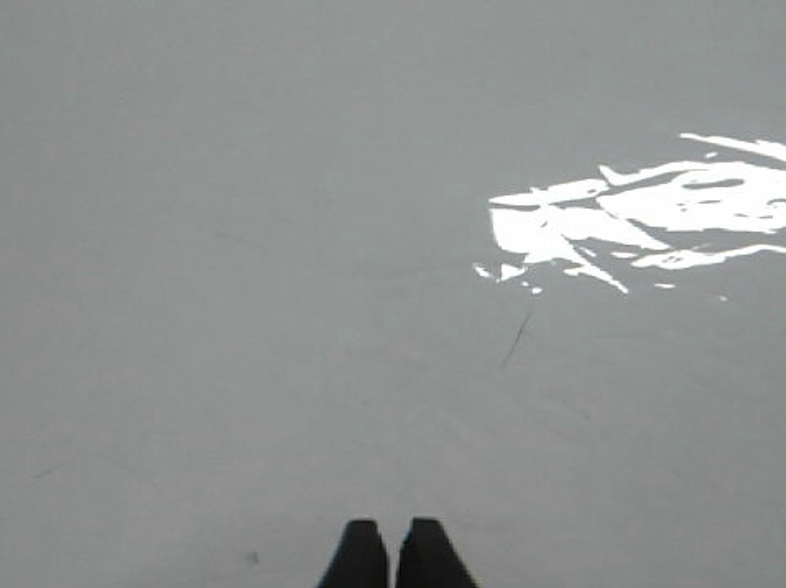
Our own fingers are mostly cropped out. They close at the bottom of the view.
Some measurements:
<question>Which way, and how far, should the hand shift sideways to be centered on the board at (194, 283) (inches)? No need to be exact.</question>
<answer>left 2 inches</answer>
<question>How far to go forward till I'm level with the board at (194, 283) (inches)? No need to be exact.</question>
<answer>5 inches</answer>
